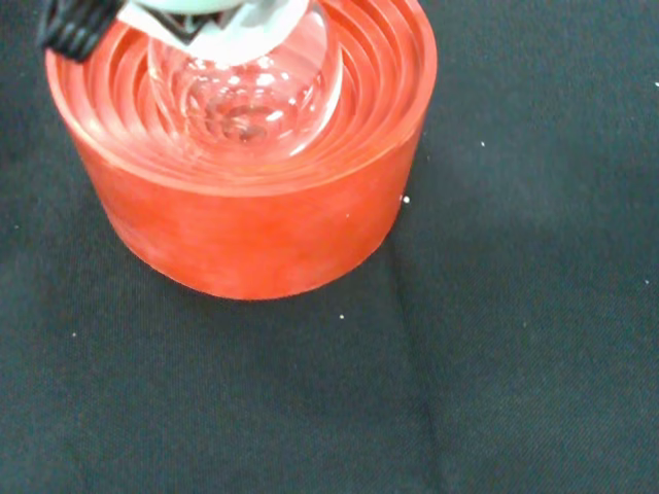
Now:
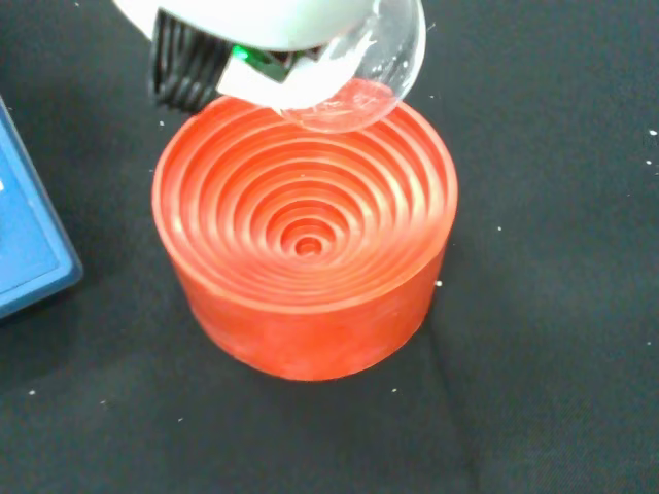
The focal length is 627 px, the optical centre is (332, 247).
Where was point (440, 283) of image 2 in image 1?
[407, 199]
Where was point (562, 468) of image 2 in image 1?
[536, 418]
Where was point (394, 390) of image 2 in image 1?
[342, 317]
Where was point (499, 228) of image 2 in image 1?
[482, 144]
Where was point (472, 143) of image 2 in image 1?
[458, 48]
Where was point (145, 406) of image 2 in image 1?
[32, 315]
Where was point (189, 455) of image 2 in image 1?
[81, 376]
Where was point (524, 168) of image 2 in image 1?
[516, 79]
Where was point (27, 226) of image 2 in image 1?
out of view
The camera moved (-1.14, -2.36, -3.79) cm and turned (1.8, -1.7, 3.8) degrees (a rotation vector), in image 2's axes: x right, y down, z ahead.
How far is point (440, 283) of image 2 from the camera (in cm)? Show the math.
In image 1: (407, 199)
Lens distortion: small
With the camera's turn undone = (407, 199) rotated by (-1.8, 1.7, -3.8) degrees = (423, 213)
Disparity in y = 213 - 283 = -70 px
Pixels from centre = 213 - 247 = -34 px
Depth = (focal length * move down - pixels from centre * move ahead) / disparity = (627 * (-2.36) - (-34) * (-3.79)) / (-70) = (-1479.72 - 128.86) / (-70) = -1608.58 / (-70) = 23.0 cm
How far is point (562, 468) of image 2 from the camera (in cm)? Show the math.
In image 1: (536, 418)
Lens distortion: small
With the camera's turn undone = (536, 418) rotated by (-1.8, 1.7, -3.8) degrees = (570, 426)
Disparity in y = 426 - 468 = -42 px
Pixels from centre = 426 - 247 = 179 px
Depth = (focal length * move down - pixels from centre * move ahead) / disparity = (627 * (-2.36) - 179 * (-3.79)) / (-42) = (-1479.72 - (-678.41)) / (-42) = -801.31 / (-42) = 19.1 cm
